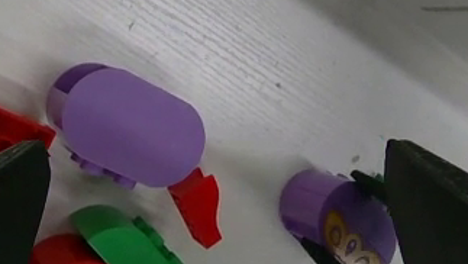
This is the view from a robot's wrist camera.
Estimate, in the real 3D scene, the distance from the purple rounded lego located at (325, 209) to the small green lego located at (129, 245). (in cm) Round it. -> Around 10 cm, point to point.
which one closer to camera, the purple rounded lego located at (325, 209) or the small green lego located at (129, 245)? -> Pretty sure it's the small green lego.
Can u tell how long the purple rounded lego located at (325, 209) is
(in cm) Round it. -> Maybe 6 cm.
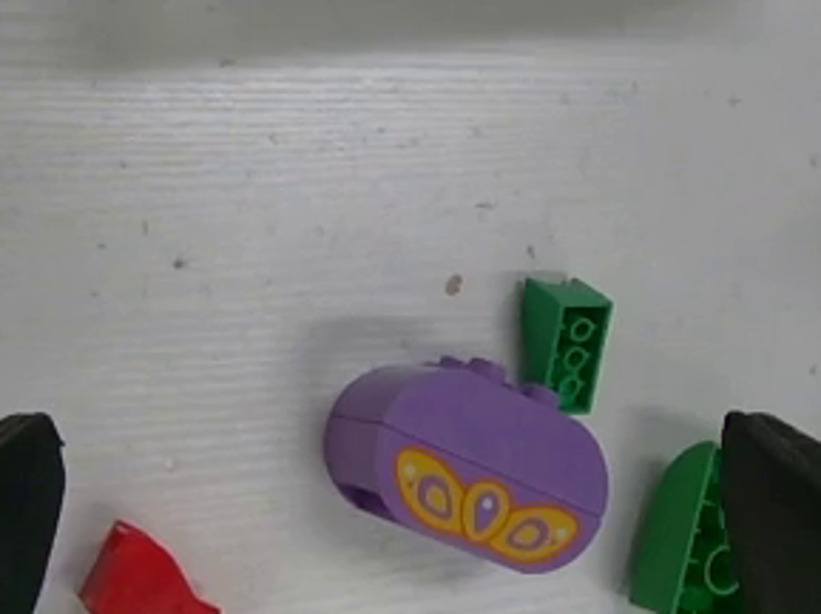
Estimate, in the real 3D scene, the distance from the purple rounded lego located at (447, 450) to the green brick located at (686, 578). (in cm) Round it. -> Around 9 cm, point to point.
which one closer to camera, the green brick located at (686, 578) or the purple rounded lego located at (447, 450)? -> Pretty sure it's the purple rounded lego.
